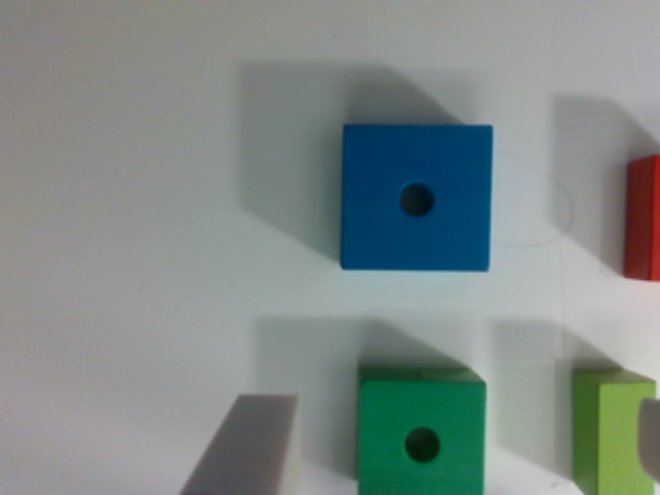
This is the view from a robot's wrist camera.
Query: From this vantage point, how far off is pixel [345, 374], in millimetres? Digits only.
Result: 331
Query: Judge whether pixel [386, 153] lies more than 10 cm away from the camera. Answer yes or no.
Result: yes
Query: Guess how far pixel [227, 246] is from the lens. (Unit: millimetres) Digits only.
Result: 329
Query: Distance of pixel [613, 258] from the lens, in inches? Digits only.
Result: 12.9
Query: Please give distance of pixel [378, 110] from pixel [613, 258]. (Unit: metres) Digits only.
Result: 0.143
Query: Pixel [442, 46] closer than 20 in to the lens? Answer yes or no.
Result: yes
